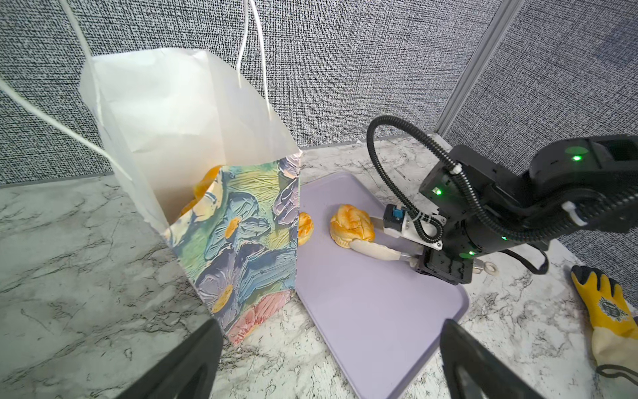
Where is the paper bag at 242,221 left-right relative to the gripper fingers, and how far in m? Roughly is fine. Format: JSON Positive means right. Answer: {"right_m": -0.07}
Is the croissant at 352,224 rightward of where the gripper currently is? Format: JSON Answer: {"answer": true}
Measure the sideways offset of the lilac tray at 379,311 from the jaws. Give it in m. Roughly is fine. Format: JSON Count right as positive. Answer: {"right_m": 0.09}
